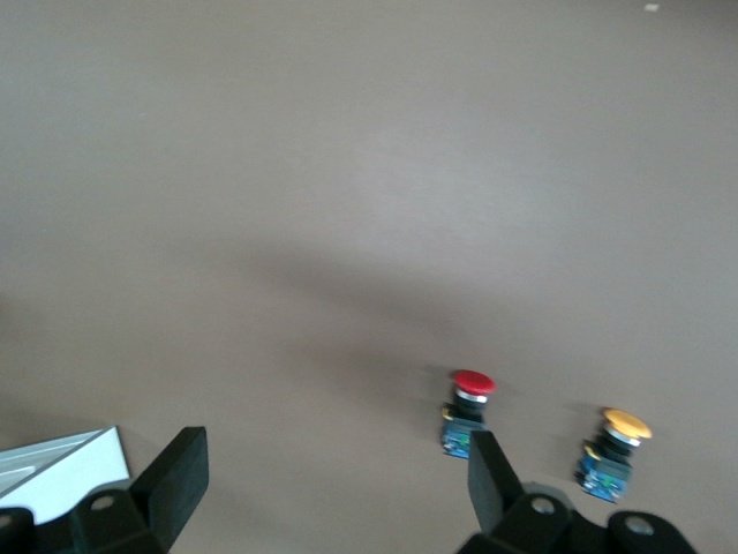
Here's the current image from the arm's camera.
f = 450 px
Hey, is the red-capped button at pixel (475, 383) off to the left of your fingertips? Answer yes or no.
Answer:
no
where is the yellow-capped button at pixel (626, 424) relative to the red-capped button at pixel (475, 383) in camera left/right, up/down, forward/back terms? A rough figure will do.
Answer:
0.14 metres right, then 0.04 metres down, then 0.01 metres back
